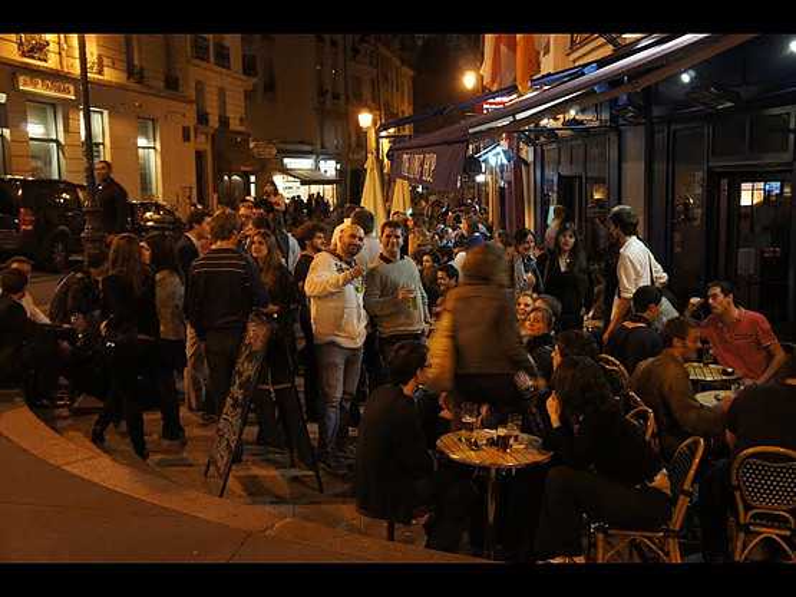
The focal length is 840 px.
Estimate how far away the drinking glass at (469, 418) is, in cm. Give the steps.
Endpoints: (469, 402), (470, 431)
Actual size ≈ 20.0 cm
Size in pixels = √((470 − 469)² + (431 − 402)²) = 29 px
Depth = focal length × actual size ÷ size in pixels = 840 × 20.0 ÷ 29 = 579.3 cm
